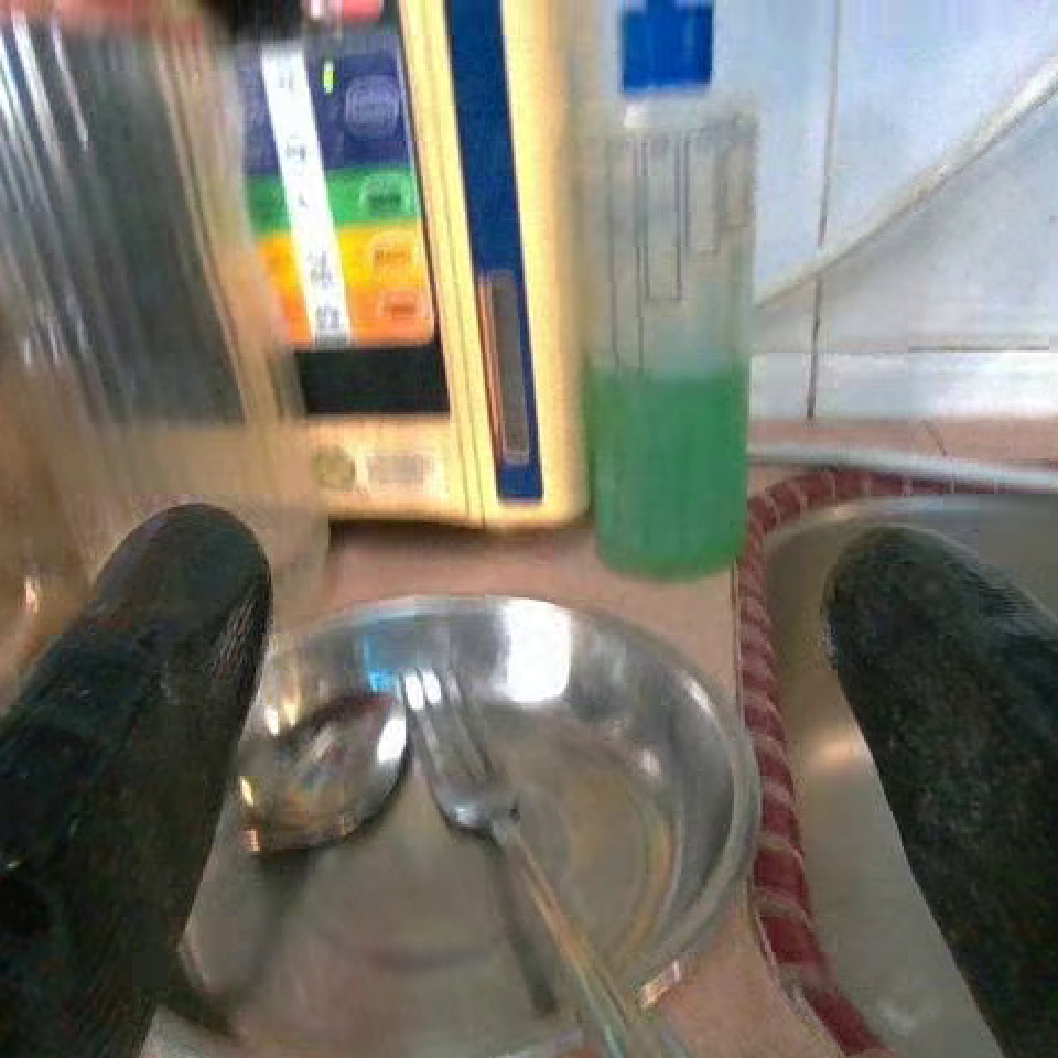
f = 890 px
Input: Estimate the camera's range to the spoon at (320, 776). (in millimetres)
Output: About 242 millimetres.
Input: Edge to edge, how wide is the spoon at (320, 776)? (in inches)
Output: Something like 1.9 inches.
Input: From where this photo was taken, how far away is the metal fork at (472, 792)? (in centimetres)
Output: About 24.4 centimetres from the camera.
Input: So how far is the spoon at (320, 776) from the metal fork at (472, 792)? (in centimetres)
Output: Estimated: 4.2 centimetres.
